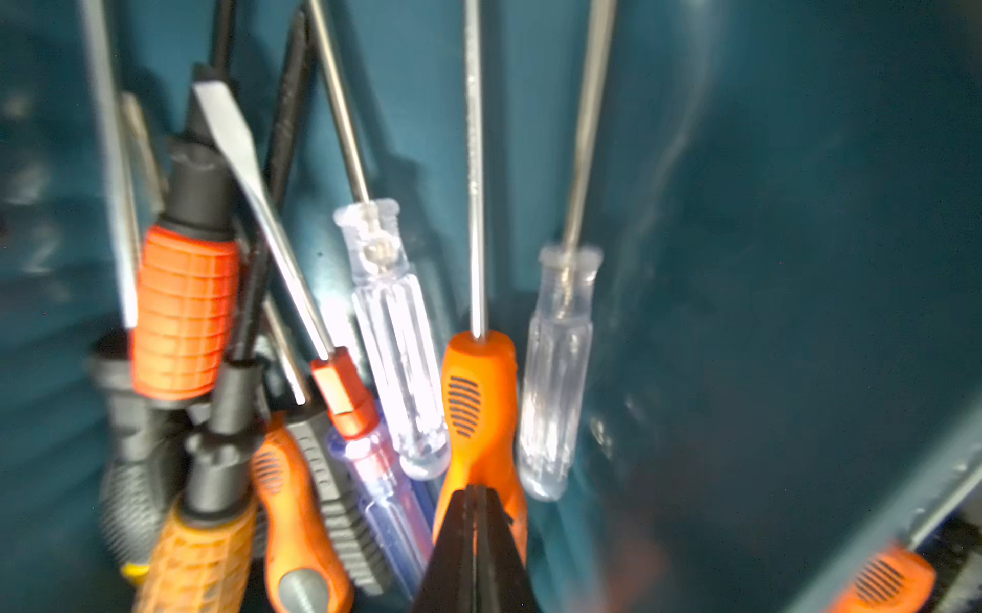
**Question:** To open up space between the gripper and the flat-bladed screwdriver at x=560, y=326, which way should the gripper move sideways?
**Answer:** Left.

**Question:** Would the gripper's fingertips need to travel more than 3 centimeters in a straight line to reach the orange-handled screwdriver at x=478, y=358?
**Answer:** Yes.

